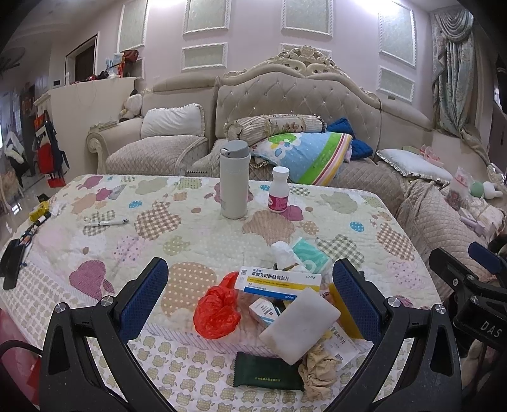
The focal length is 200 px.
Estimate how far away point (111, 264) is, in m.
0.306
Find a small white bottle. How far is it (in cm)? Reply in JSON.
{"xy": [279, 190], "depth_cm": 45.6}
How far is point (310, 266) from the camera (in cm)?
30.4
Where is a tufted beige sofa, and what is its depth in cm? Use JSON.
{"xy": [295, 92], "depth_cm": 132.5}
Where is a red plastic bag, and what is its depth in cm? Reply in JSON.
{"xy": [217, 312], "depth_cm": 21.6}
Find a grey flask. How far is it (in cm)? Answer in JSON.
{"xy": [234, 179], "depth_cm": 40.1}
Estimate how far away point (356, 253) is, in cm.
36.8
